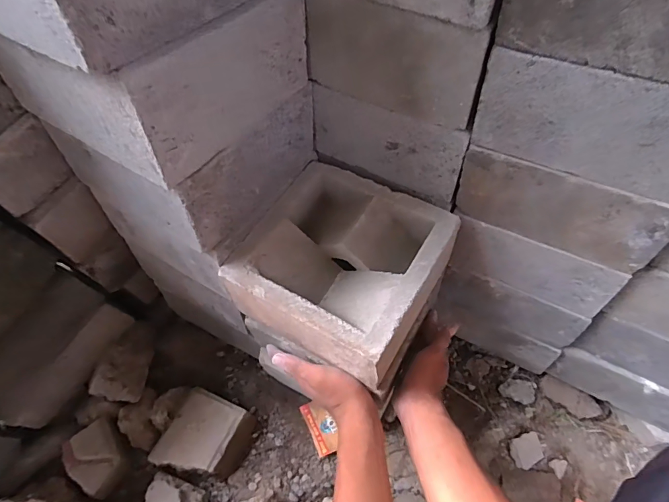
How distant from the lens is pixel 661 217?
1.173ft

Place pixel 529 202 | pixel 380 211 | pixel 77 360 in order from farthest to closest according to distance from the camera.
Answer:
pixel 77 360
pixel 380 211
pixel 529 202

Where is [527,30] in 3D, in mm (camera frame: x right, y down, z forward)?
(145, -165, 312)

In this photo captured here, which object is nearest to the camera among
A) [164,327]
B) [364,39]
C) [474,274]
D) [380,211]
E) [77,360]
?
[364,39]

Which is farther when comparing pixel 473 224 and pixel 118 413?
pixel 118 413

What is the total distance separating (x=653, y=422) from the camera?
58.7 centimetres

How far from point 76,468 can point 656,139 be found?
0.794 m

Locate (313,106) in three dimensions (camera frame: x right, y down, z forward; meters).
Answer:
(-0.024, -0.167, 0.487)

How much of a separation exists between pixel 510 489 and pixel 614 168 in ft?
1.606

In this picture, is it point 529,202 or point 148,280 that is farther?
point 148,280

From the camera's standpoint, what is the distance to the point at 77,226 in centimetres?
53.1

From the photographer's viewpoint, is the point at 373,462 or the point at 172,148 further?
the point at 373,462

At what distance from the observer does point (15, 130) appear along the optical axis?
17.11 inches

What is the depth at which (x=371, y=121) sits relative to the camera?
45.3 centimetres

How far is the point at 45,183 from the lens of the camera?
486 mm

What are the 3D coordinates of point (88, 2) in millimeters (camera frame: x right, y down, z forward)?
(-143, -144, 249)

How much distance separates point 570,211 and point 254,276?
1.084ft

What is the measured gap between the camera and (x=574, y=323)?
1.710 feet

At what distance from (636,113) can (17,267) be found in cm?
63.3

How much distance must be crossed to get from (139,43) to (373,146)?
0.265 meters

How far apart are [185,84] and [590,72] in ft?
0.996

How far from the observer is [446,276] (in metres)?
0.600

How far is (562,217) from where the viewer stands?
1.364 ft
